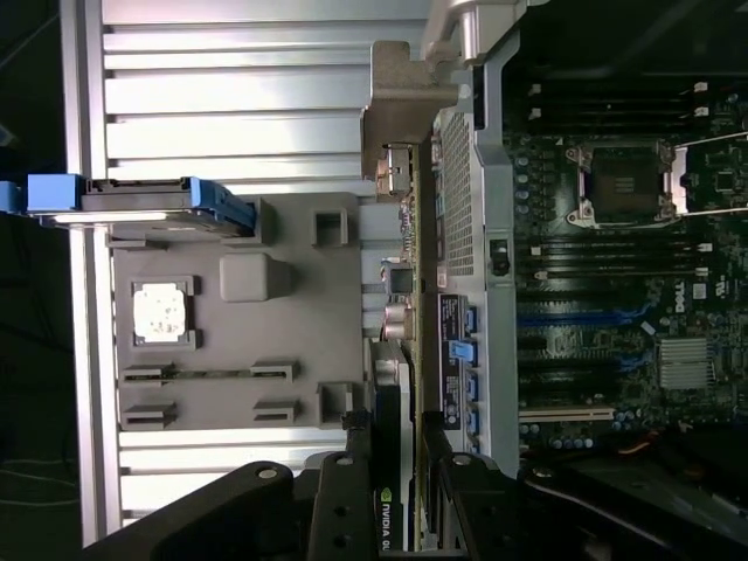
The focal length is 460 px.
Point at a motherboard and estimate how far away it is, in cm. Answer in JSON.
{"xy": [632, 178], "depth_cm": 39.9}
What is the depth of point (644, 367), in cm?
40.4
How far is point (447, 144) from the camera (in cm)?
34.6
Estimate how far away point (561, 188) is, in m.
0.398
